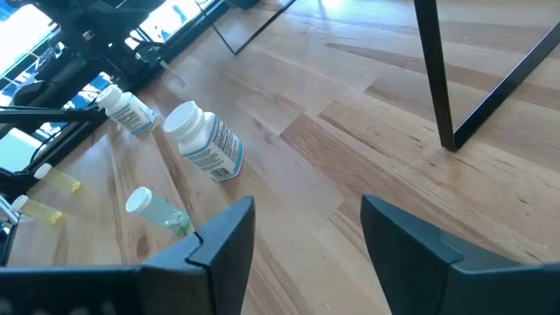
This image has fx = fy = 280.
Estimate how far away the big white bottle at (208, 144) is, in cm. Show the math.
Actual size ≈ 9.3 cm
Opposite edges: (174, 110), (237, 173)
Size in the image = √((237 - 174)² + (173 - 110)²) = 89 px
Distance from the camera = focal length · actual size / size in the image = 280 · 9.3 / 89 = 29.3 cm
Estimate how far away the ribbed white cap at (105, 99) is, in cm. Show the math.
Actual size ≈ 4.2 cm
Opposite edges: (99, 106), (118, 87)
Size in the image = √((118 - 99)² + (106 - 87)²) = 27 px
Distance from the camera = focal length · actual size / size in the image = 280 · 4.2 / 27 = 43.6 cm
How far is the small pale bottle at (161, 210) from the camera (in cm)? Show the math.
Actual size ≈ 6.7 cm
Opposite edges: (130, 196), (189, 224)
Size in the image = √((189 - 130)² + (224 - 196)²) = 65 px
Distance from the camera = focal length · actual size / size in the image = 280 · 6.7 / 65 = 28.9 cm
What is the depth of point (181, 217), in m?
0.303
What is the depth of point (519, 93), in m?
0.218
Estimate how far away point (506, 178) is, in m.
0.189
